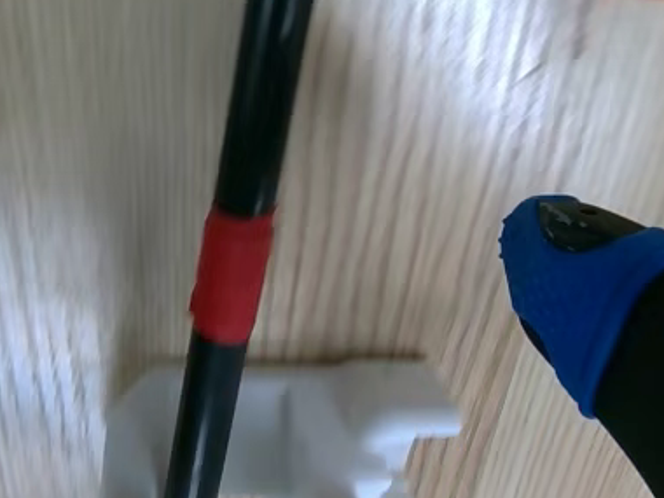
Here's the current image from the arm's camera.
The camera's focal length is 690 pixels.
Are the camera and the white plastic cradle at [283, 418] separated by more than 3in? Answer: yes
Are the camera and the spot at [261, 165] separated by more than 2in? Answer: yes
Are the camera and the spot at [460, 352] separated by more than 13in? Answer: no
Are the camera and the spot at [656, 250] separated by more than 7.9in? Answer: no
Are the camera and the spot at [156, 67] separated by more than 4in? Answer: yes
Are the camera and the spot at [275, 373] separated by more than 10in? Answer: no
